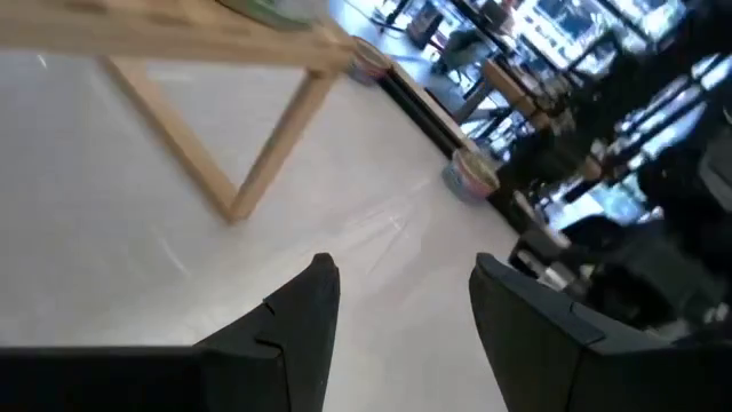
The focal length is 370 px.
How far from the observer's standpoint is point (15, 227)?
21.6 centimetres

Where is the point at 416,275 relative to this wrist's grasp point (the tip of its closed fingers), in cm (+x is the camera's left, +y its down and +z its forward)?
(-4.3, 5.4, 30.5)

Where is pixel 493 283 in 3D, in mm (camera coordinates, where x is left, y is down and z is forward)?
(-29, 17, 88)

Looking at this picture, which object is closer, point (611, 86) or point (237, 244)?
point (237, 244)

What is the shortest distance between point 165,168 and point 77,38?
216 mm

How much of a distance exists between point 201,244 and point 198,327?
6.7 cm

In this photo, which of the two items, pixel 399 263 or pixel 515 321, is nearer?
pixel 515 321

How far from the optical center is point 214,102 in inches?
15.90

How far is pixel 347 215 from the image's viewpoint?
411mm

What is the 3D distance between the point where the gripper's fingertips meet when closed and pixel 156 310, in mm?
195

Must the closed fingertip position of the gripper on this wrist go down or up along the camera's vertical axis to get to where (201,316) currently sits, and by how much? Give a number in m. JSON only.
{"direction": "down", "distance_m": 0.052}

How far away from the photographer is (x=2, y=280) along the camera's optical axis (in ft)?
0.644

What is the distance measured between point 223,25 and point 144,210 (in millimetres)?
180

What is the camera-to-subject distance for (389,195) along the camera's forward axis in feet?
1.614

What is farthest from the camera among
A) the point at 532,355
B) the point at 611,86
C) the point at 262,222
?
the point at 611,86

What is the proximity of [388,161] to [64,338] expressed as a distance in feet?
1.412

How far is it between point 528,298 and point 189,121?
366mm

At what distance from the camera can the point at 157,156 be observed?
1.018ft

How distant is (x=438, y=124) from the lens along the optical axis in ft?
2.276

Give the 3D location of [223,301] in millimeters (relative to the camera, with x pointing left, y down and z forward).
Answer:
(103, 65, 262)

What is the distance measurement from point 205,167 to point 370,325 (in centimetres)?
19.9

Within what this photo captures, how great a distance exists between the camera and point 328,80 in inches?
9.08

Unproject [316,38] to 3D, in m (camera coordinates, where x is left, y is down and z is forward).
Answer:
(0.029, -0.093, 0.201)

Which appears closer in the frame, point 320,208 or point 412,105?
point 320,208

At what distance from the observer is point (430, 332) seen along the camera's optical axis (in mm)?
369

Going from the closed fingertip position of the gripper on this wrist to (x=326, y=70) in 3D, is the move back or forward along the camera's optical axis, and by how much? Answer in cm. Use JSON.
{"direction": "forward", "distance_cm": 11.2}

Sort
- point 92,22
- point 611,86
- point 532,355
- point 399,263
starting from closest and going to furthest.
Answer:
point 532,355
point 92,22
point 399,263
point 611,86
